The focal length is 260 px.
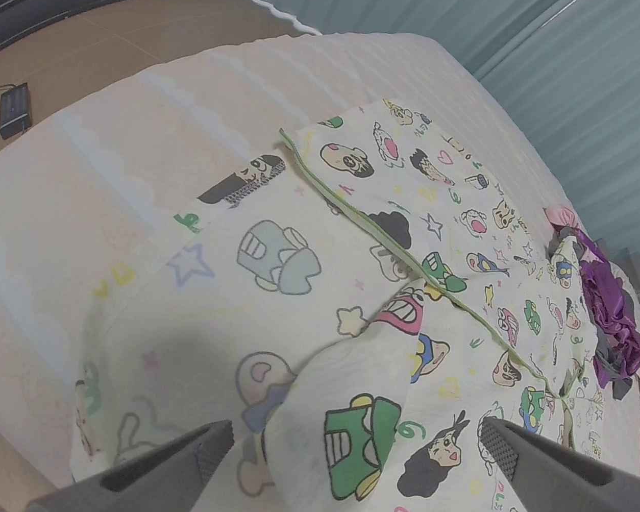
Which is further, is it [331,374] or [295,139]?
[295,139]

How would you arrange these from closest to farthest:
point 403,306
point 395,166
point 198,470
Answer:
point 198,470 → point 403,306 → point 395,166

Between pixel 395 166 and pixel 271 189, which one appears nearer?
pixel 271 189

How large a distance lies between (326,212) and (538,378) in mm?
278

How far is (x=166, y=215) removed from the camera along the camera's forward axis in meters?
0.13

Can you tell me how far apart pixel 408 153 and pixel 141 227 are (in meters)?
0.26

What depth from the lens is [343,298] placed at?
151mm

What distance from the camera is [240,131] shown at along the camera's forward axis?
18.5 centimetres

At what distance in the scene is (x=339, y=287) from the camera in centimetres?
15.4

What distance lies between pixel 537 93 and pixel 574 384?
150.2cm

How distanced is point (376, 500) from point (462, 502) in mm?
77

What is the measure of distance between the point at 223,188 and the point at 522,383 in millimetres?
302

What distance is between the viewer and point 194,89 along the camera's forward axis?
189mm

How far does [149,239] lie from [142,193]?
1.21 inches

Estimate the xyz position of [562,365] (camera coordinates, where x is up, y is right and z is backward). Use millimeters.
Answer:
(-139, 327, -247)

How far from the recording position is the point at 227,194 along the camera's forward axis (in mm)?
153

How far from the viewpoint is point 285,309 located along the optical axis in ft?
0.43

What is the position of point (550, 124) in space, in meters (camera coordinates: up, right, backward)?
(0.776, 1.208, -1.052)

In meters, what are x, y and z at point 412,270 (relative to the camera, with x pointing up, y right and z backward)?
(-0.010, 0.068, -0.188)

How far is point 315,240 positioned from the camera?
0.17 m

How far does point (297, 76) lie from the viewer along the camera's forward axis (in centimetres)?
26.1

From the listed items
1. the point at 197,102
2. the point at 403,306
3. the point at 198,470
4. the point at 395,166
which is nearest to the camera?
the point at 198,470

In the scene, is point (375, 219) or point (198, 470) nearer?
point (198, 470)
